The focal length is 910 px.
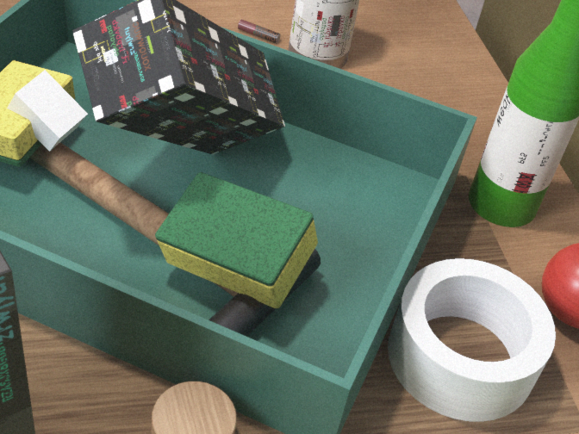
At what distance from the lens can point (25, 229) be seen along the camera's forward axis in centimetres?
70.1

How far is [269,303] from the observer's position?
0.640 meters

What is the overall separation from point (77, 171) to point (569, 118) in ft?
1.255

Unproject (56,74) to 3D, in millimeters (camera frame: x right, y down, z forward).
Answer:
(-191, -117, 745)

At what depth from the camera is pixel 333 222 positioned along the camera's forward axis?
29.40 inches

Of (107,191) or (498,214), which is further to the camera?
(498,214)

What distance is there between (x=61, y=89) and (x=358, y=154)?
0.868ft

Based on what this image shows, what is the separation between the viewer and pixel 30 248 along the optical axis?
23.38 inches

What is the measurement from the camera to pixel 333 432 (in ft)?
1.912

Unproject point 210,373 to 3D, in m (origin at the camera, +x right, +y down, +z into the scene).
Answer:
(-0.052, 0.103, 0.597)

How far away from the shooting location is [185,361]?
600mm

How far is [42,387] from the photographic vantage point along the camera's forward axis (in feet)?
1.996

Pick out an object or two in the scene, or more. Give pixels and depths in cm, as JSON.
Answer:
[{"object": "block", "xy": [47, 109], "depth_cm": 69.5}, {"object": "box", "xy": [176, 77], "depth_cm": 59.3}]

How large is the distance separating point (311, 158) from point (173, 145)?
0.121m

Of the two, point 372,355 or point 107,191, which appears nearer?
point 372,355

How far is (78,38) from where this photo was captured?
62.1 centimetres

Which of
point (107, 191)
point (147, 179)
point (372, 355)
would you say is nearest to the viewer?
point (372, 355)

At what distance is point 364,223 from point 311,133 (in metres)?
0.117
